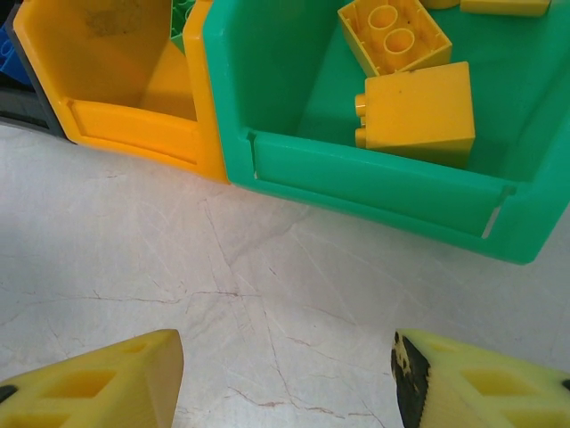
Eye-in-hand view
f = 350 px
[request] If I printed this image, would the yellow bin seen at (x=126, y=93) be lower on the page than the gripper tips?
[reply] No.
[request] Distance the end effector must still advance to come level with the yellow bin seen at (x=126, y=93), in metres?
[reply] 0.170 metres forward.
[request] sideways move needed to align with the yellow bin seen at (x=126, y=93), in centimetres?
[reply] 10.3 centimetres left or so.
